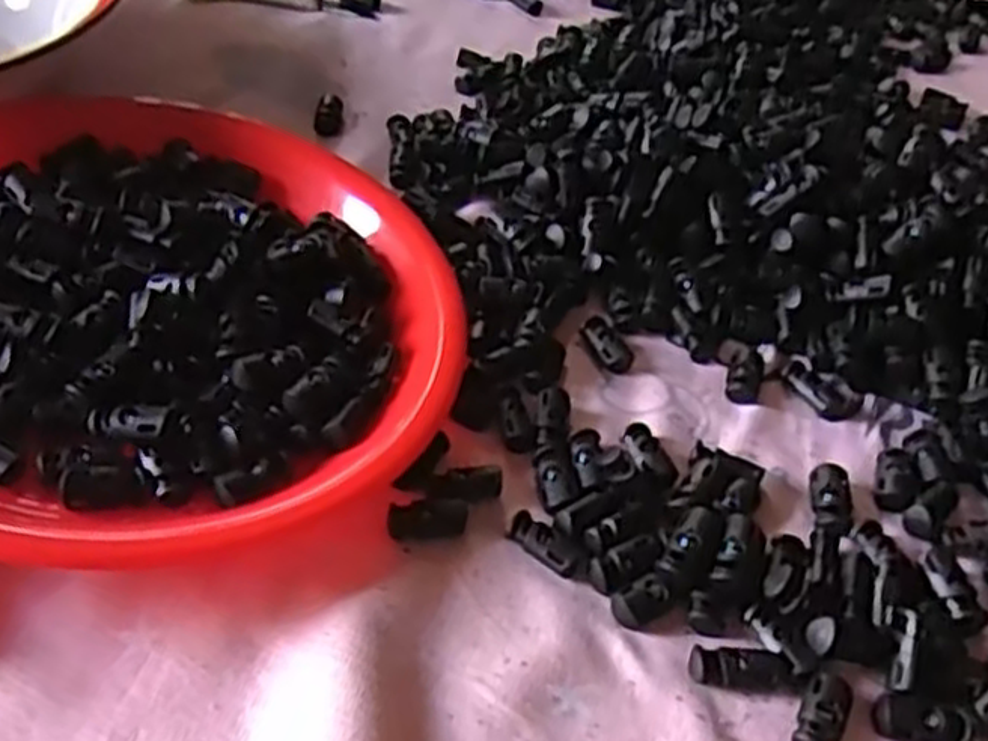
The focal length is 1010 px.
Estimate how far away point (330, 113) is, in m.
0.540
